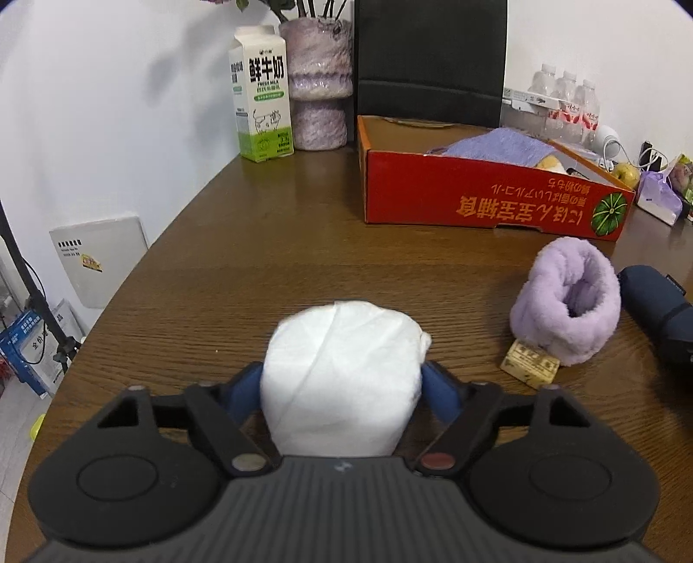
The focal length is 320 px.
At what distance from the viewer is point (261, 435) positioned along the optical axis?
0.454 ft

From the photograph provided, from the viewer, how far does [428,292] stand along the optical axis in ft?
0.733

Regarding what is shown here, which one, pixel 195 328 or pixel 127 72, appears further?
pixel 127 72

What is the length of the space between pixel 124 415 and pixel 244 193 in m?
0.345

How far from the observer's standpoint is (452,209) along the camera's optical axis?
11.30 inches

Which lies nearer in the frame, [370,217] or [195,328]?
[195,328]

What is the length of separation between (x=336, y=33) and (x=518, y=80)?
40.8 cm

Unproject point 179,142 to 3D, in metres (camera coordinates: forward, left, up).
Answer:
(0.612, 0.374, 0.332)

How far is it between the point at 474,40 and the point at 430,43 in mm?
78

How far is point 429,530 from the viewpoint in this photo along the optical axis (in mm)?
40

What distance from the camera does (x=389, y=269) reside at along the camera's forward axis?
9.67 inches

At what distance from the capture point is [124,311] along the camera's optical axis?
0.208 m

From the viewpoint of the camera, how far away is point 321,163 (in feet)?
1.534

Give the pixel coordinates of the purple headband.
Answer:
(568, 299)

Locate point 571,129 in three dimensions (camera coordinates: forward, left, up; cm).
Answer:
(51.4, -50.0, 35.0)

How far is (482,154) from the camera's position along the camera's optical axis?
0.347 meters

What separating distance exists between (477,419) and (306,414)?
2.87 inches

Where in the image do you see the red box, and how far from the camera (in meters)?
[477, 208], 0.284 meters

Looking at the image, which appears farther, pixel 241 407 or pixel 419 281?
pixel 419 281
